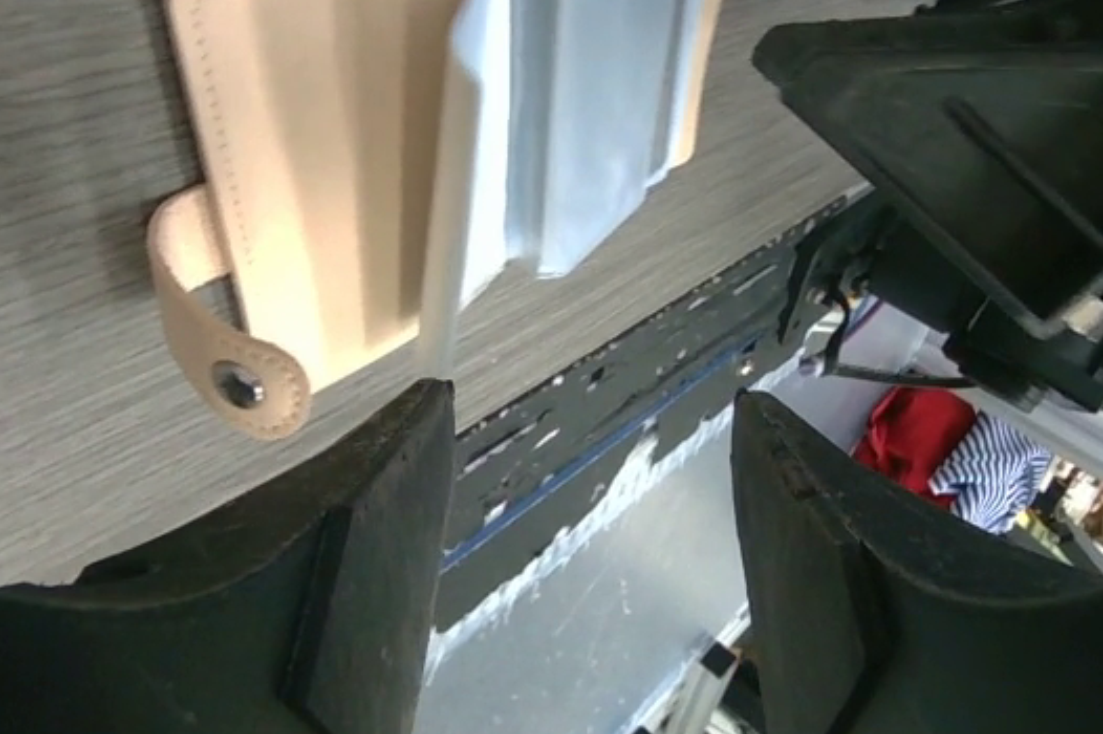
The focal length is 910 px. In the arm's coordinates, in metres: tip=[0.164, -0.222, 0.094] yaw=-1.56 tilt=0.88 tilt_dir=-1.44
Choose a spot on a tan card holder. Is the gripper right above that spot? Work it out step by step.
Tan card holder: pixel (311, 26)
Going straight down, the gripper lands at: (311, 207)
Gap right in the image ≈ 0.009 m
Gap up in the image ≈ 0.038 m
Image right, in the arm's axes = (cos(yaw), sin(yaw)) = (cos(-1.56), sin(-1.56)) = (0.011, -1.000)
Image up, in the arm's axes = (-sin(yaw), cos(yaw)) = (1.000, 0.011)
Move = gap right · image right + gap up · image up = 0.009 · (0.011, -1.000) + 0.038 · (1.000, 0.011) = (0.038, -0.009) m
Goal = tip + move = (0.164, -0.222) + (0.038, -0.009) = (0.202, -0.231) m
Distance to move = √(0.038² + (-0.009)²) = 0.039 m
Lined up (within 0.02 m)? 0.039 ≥ 0.02, so no
